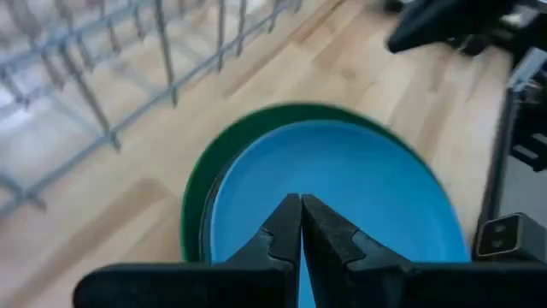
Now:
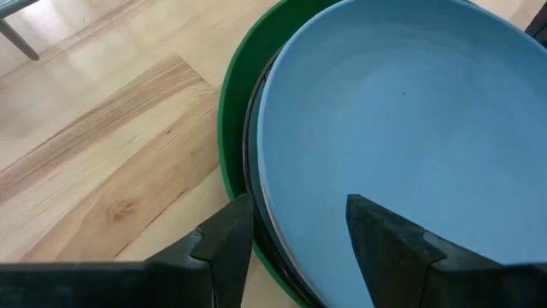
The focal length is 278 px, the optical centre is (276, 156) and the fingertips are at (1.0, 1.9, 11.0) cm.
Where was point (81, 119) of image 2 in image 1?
[73, 238]
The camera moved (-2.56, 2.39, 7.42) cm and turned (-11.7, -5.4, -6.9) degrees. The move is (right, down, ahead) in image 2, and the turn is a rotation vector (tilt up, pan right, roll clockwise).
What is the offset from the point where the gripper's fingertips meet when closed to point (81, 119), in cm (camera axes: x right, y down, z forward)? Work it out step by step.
Match in image 1: (73, 238)
Lens distortion: small
Corrected for the turn = (73, 238) rotated by (11.7, 5.4, 6.9) degrees = (111, 155)
Parallax in y = 155 - 119 = 36 px
Pixels from centre = 155 - 156 = -1 px
Depth = (focal length * move down - pixels from centre * move ahead) / parallax = (278 * 2.39 - (-1) * 7.42) / 36 = (664.42 - (-7.42)) / 36 = 671.84 / 36 = 18.7 cm
Right of the camera ~ -13.3 cm
Down from the camera ~ -2.5 cm
From the fingertips = (right, down, depth) - fingertips = (-13.3, -2.5, 18.7) - (1.0, 1.9, 11.0) = (-14.3, -4.4, 7.7) cm
Between the fingers? no
